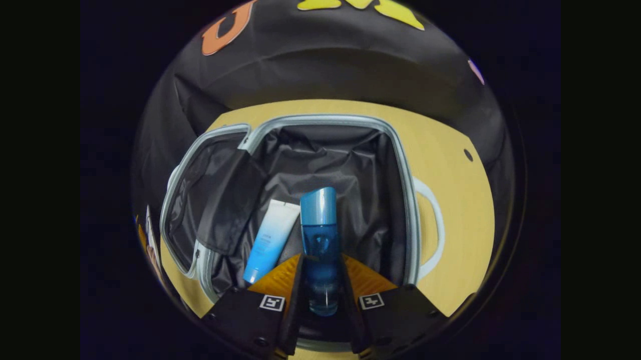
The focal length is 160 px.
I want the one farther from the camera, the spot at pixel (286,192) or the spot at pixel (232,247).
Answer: The spot at pixel (286,192).
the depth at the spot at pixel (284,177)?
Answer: 29.2 centimeters.
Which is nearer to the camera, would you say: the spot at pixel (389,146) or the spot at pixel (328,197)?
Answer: The spot at pixel (328,197).
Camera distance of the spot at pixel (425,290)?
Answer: 18.9 centimeters.
